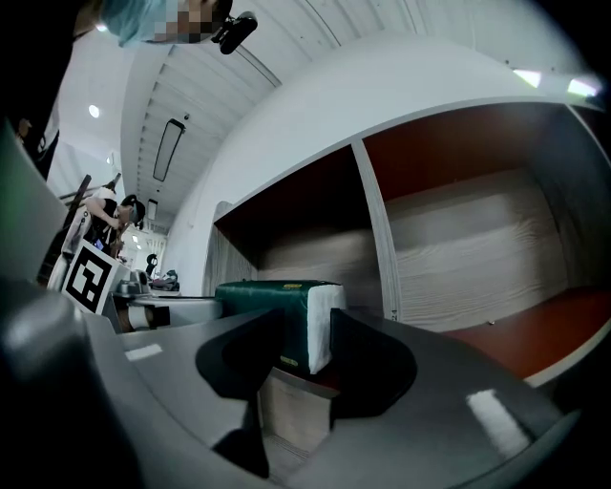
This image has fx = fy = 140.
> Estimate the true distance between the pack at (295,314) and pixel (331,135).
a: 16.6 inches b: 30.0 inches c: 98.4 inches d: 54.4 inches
a: 16.6 inches
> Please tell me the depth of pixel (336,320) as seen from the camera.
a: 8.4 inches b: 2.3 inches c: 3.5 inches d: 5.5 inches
c: 3.5 inches
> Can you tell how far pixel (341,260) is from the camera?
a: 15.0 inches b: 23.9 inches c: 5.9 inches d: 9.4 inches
d: 9.4 inches
